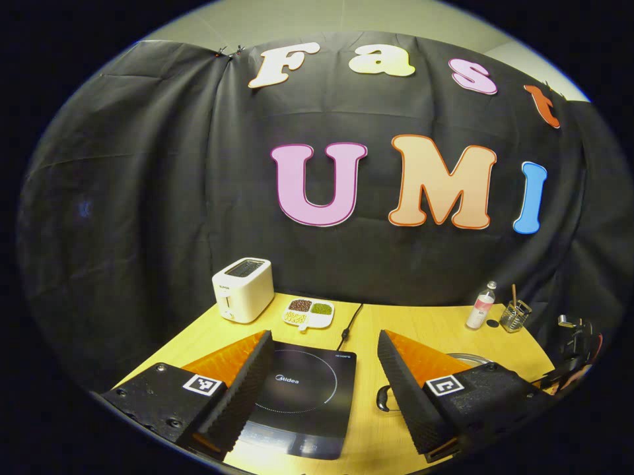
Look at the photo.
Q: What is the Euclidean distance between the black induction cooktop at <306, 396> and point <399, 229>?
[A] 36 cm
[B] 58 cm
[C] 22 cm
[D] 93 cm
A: [B] 58 cm
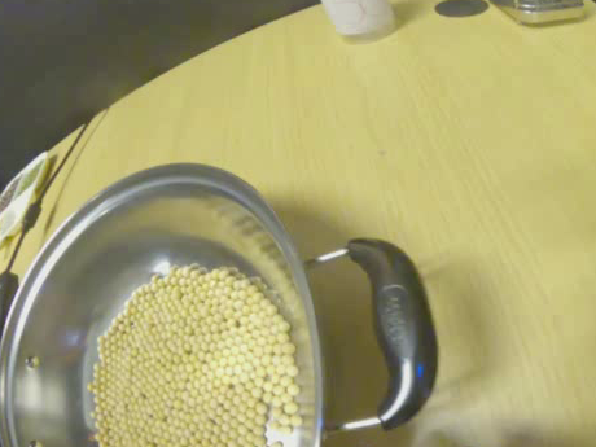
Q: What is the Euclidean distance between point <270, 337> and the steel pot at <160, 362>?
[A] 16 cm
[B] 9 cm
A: [B] 9 cm
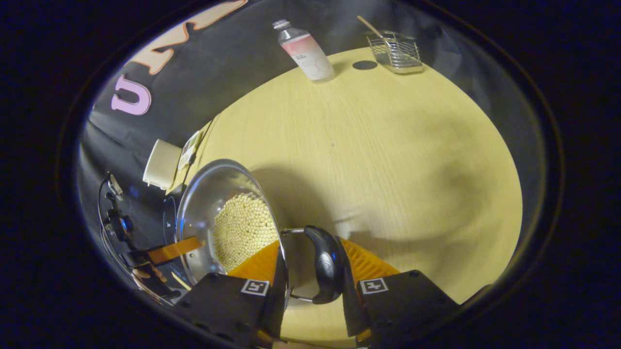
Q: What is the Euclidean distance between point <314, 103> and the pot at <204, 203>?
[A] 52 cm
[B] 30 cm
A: [B] 30 cm
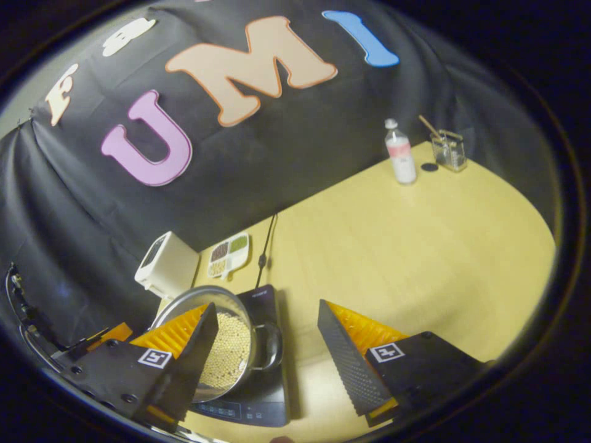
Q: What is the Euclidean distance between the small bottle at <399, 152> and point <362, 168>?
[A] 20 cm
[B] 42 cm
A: [A] 20 cm
